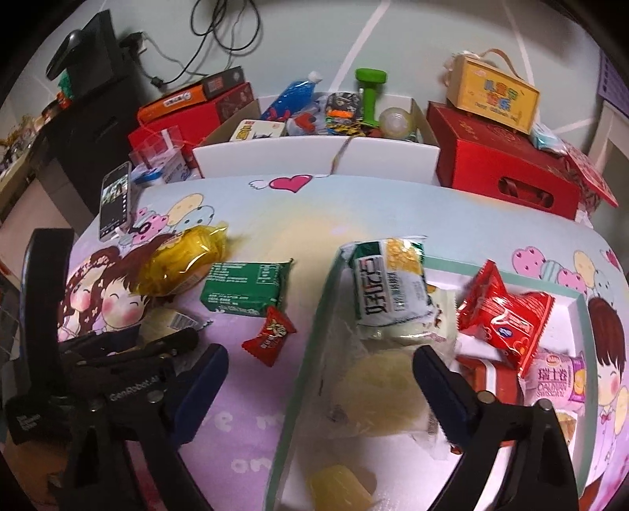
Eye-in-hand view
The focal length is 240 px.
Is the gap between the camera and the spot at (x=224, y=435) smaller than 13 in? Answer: yep
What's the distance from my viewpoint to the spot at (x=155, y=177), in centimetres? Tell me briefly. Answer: The spot at (x=155, y=177) is at a depth of 39.6 cm.
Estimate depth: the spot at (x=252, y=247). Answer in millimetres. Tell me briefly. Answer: The distance from the camera to the spot at (x=252, y=247) is 248 mm.
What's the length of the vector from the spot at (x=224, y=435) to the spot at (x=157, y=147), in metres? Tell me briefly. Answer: The real-world distance between the spot at (x=224, y=435) and the spot at (x=157, y=147) is approximately 0.578 m.
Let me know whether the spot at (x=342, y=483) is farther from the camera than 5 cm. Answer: yep
